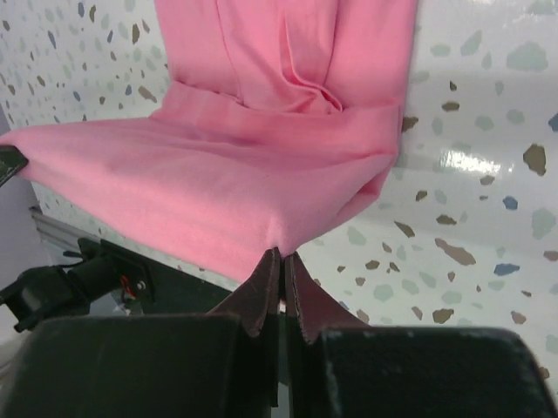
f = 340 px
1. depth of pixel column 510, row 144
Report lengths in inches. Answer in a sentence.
Seen from the camera, pixel column 510, row 144 lies at a depth of 8.2 in.
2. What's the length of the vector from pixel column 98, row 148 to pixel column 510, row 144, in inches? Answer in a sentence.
Going straight from pixel column 98, row 148 to pixel column 510, row 144 covers 9.9 in.
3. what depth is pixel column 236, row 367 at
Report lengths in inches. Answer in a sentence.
Pixel column 236, row 367 lies at roughly 1.5 in from the camera.
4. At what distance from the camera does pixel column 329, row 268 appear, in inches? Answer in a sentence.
The distance from the camera to pixel column 329, row 268 is 12.9 in.
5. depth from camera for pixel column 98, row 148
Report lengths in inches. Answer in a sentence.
In camera coordinates, pixel column 98, row 148 has a depth of 8.1 in.
